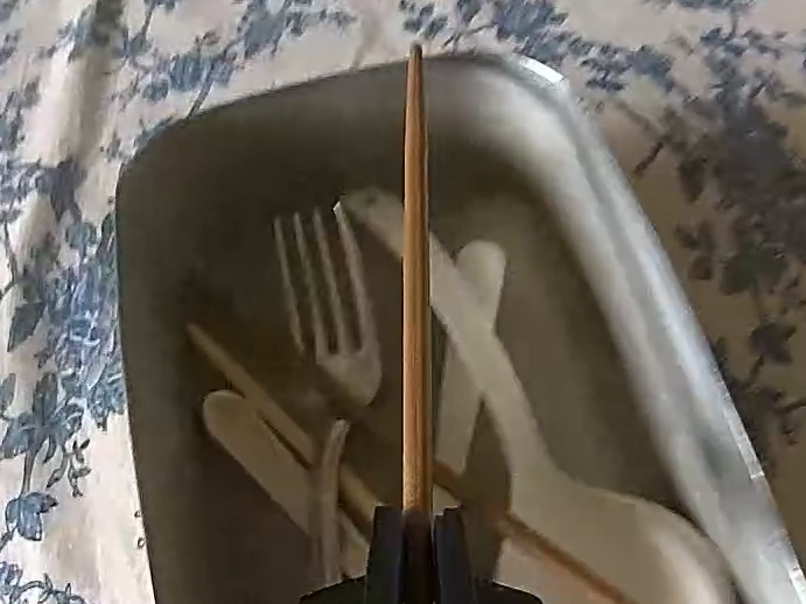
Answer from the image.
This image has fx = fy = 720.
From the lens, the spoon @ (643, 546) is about 16.7 cm away.
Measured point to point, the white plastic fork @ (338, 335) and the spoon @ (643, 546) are 9.8 cm apart.
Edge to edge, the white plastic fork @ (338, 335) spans 2.4 cm.
